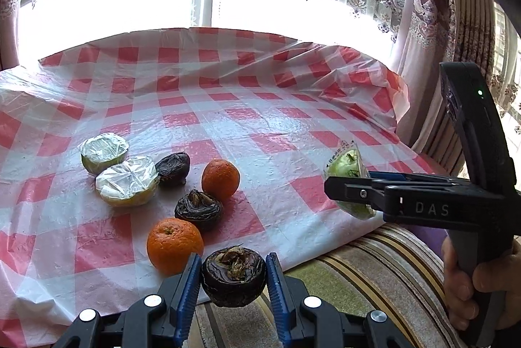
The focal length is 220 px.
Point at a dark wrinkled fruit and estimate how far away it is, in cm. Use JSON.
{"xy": [234, 277], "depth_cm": 10.5}
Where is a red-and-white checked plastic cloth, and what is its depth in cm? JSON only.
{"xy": [246, 85], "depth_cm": 53.8}
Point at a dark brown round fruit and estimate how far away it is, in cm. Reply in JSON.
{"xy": [172, 168], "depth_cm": 20.6}
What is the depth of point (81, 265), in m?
0.147
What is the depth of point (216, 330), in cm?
12.0
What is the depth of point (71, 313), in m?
0.116
